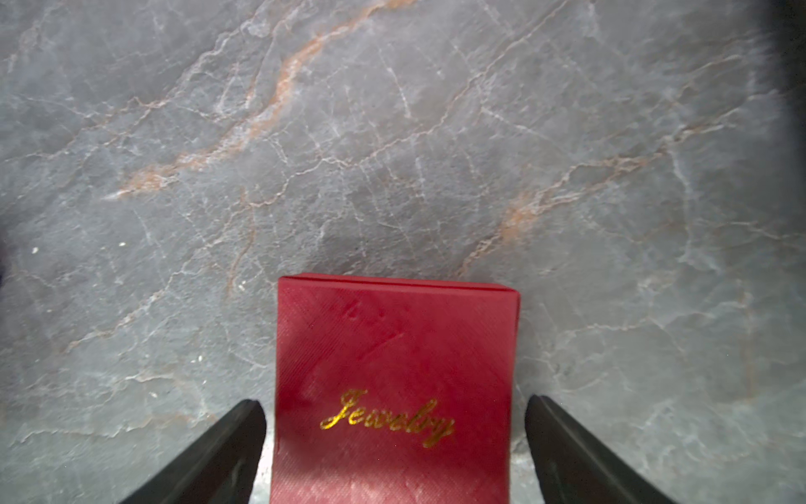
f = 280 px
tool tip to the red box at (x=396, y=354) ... 1.8cm
